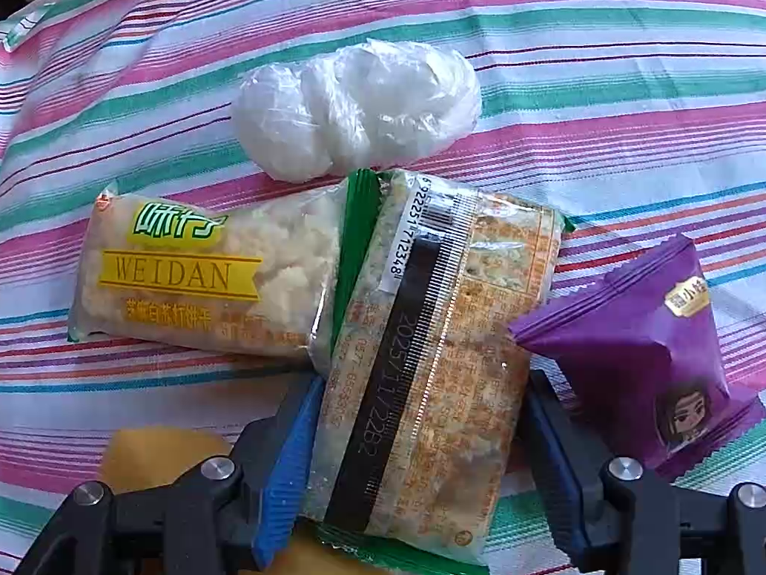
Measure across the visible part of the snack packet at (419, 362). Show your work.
Physical size ≈ 4.7 cm
Edges: (337, 343), (523, 388)
Size in pixels = √((523 - 337)² + (388 - 343)²) = 191 px
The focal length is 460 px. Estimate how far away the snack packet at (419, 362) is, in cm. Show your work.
Distance from the camera = focal length × physical size / size in pixels = 460 × 4.7 / 191 = 11.3 cm
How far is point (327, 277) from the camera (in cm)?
12.0
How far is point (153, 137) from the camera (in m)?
0.168
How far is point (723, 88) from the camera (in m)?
0.160
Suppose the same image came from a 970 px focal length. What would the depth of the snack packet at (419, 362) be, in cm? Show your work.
Distance from the camera = focal length × physical size / size in pixels = 970 × 4.7 / 191 = 23.9 cm
